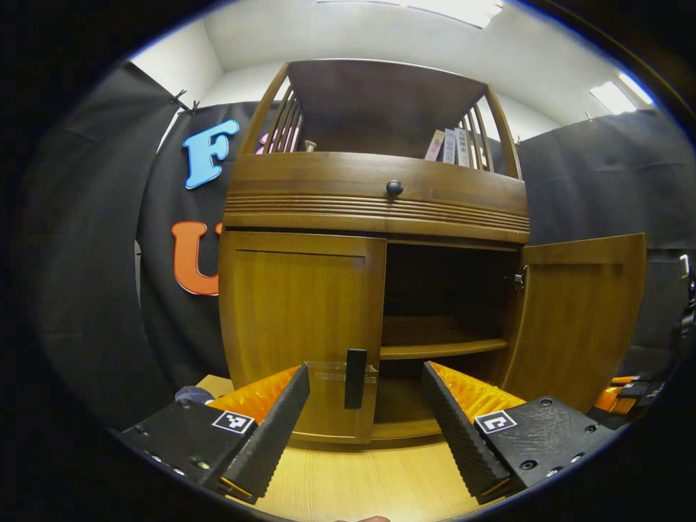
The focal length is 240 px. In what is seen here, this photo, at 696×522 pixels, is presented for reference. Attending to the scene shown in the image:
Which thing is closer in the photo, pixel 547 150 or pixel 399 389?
pixel 399 389

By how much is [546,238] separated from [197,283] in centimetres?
149.1

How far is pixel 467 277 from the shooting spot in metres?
0.544

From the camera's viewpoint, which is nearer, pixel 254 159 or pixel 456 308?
pixel 254 159

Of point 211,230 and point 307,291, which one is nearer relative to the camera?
point 307,291

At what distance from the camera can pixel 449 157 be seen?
0.556m

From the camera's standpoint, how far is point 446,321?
52.7cm

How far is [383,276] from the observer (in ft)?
1.122

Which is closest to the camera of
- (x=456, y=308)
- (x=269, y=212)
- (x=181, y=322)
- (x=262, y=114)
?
(x=269, y=212)

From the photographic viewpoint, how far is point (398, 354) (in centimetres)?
34.6

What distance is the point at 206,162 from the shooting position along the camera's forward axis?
0.722 metres

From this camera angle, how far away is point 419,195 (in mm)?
339

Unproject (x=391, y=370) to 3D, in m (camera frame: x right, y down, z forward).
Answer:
(0.147, 0.445, 0.731)

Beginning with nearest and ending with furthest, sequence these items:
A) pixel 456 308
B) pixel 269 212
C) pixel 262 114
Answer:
pixel 269 212 < pixel 262 114 < pixel 456 308

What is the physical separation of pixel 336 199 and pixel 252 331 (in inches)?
10.60

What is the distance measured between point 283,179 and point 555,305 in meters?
0.482

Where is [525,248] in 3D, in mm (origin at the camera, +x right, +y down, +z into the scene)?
(306, -27, 318)

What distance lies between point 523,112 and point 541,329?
2300 mm

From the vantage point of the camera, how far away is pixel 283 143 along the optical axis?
1.882ft

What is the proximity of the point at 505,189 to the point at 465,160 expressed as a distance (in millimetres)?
279

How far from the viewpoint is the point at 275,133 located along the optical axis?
1.784 ft

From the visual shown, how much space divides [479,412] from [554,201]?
47.23 inches

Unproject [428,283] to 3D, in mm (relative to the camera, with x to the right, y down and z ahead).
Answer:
(245, 80, 677)
